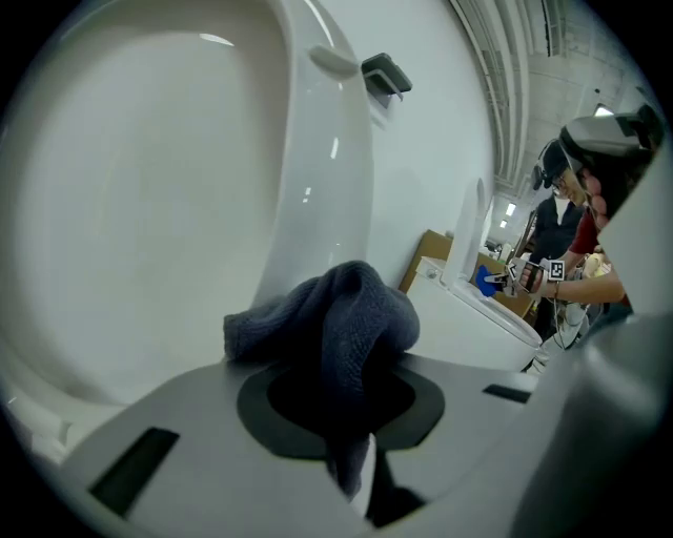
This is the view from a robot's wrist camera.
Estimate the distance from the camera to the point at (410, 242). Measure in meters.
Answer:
about 0.955 m
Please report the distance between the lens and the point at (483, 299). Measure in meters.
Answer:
about 0.615 m
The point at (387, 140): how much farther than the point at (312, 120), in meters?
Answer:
about 0.165 m
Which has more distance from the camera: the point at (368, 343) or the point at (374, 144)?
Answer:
the point at (374, 144)
